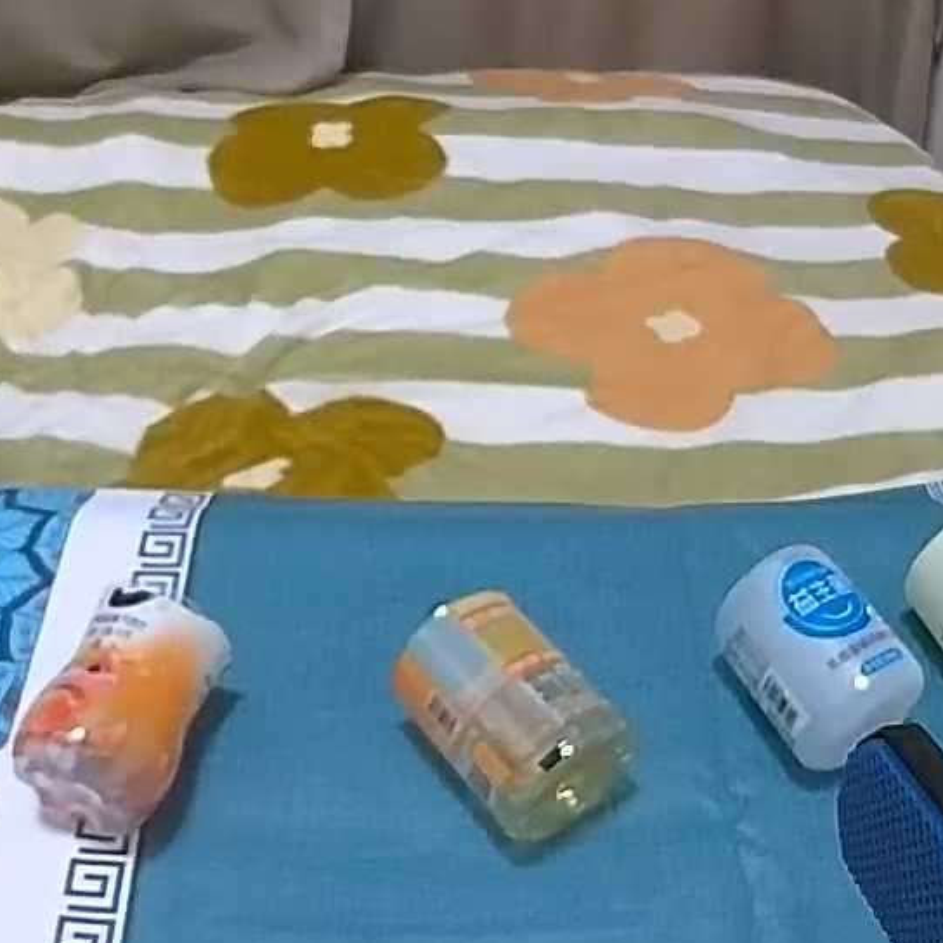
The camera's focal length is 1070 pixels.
**How much jaw opening does the orange-printed bottle near (486, 685) require (m)? Format: JSON**
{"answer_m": 0.058}

**Whats the length of the orange-printed bottle near (486, 685)
Use m. Format: JSON**
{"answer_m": 0.097}

**From where this photo was taken, how far away is the white probiotic bottle near (813, 654) (m)? Format: JSON**
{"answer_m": 0.389}

**The orange-printed bottle near (486, 685) — depth (m)? Format: JSON**
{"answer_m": 0.383}

